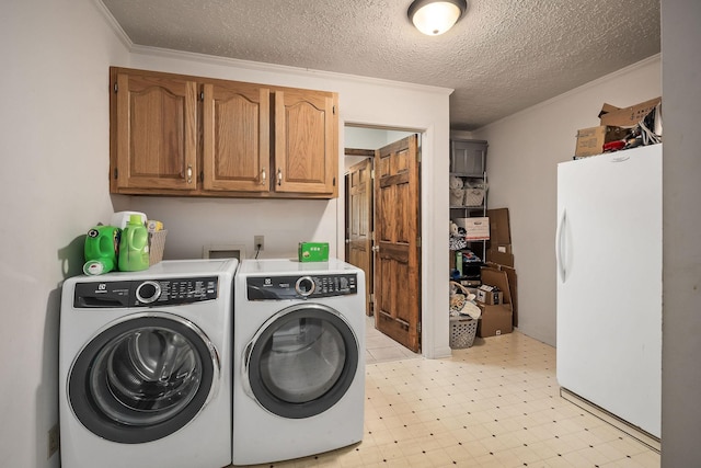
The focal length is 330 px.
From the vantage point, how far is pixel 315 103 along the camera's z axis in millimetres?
2336

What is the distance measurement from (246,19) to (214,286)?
1.59 meters

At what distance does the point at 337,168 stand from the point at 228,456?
71.7 inches

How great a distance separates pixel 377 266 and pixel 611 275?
2.26 metres

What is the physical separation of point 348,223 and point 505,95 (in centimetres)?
257

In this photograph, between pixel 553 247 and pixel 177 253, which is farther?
pixel 553 247

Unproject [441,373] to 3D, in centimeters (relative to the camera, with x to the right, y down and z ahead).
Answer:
(74, 113, 267)

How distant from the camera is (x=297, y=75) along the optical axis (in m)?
2.63

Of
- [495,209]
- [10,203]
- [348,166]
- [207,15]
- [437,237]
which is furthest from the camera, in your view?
[348,166]

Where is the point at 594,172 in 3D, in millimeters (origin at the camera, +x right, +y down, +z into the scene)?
(1469, -370, 1991)

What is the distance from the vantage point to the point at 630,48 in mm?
2311

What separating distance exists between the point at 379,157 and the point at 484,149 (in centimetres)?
142

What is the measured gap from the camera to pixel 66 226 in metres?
1.54

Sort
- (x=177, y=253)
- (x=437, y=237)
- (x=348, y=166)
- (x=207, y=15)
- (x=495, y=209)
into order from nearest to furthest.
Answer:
1. (x=207, y=15)
2. (x=177, y=253)
3. (x=437, y=237)
4. (x=495, y=209)
5. (x=348, y=166)

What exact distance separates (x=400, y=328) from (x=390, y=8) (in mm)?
2686

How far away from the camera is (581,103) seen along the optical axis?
2986 mm

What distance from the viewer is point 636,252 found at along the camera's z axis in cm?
177

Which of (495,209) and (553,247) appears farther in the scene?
(495,209)

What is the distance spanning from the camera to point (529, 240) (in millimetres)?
3547

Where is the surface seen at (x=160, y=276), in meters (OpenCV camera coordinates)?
(-0.87, 0.19, 1.50)

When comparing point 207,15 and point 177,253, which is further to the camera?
point 177,253

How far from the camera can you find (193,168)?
2113mm

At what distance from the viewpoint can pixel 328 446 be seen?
170cm
